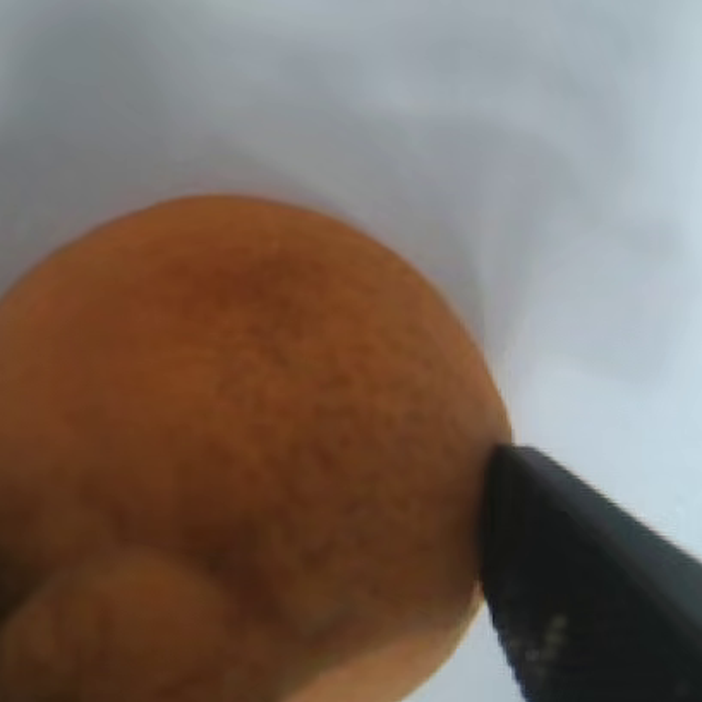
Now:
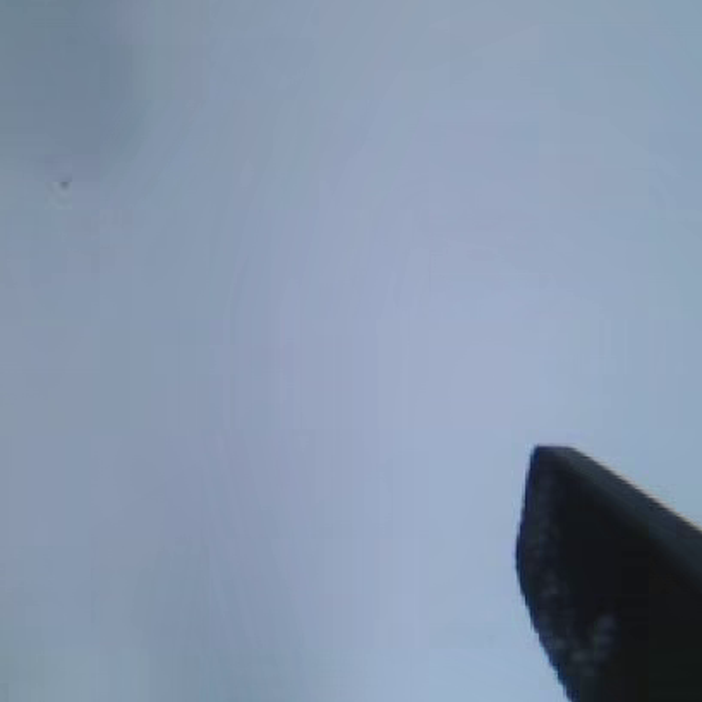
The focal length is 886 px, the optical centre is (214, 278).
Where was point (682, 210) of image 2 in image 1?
out of view
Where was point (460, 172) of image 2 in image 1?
out of view
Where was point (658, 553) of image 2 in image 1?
on the gripper
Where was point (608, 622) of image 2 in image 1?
on the gripper
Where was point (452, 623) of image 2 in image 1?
out of view
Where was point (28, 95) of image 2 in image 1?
out of view
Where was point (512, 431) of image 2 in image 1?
out of view
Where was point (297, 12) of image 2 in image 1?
out of view
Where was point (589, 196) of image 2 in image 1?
out of view
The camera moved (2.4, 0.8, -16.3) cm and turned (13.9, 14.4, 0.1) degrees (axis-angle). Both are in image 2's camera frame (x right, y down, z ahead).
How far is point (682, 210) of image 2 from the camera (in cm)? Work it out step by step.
Same point in image 1: out of view, so can't triangulate
Estimated depth ~ 27.9 cm
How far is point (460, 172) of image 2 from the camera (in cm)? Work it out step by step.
Same point in image 1: out of view, so can't triangulate
Estimated depth ~ 27.5 cm
